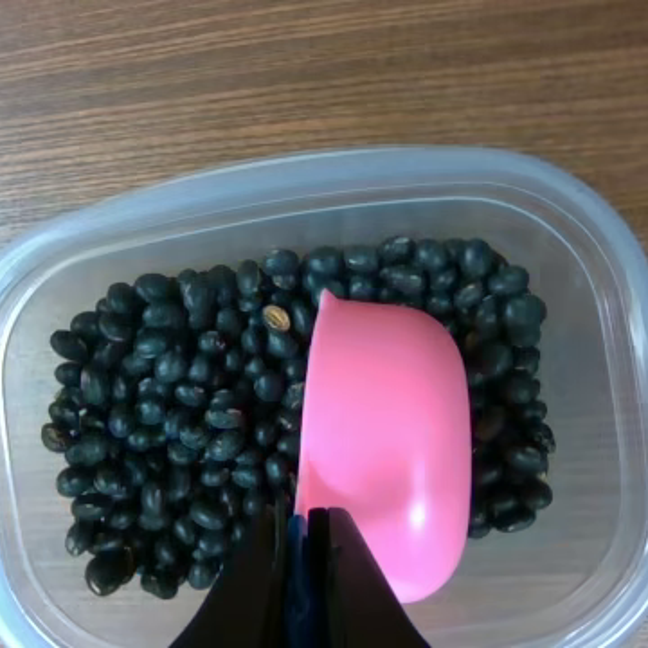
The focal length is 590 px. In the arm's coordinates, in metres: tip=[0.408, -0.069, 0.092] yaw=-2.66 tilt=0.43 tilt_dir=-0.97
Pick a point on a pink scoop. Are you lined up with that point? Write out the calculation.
Pink scoop: at (391, 479)
Going straight down, the gripper lands at: (321, 423)
Gap right in the picture ≈ 0.017 m
Gap up in the picture ≈ 0.002 m
Picture right, in the arm's axes = (cos(yaw), sin(yaw)) = (cos(-2.66), sin(-2.66)) = (-0.886, -0.463)
Picture up, in the arm's axes = (-sin(yaw), cos(yaw)) = (0.463, -0.886)
Move = gap right × picture right + gap up × picture up = 0.017 × (-0.886, -0.463) + 0.002 × (0.463, -0.886) = (-0.014, -0.010) m
Goal = tip + move = (0.408, -0.069) + (-0.014, -0.010) = (0.394, -0.079) m
Distance to move = √((-0.014)² + (-0.010)²) = 0.017 m
Lined up (within 0.02 m)? 0.017 < 0.02, so yes
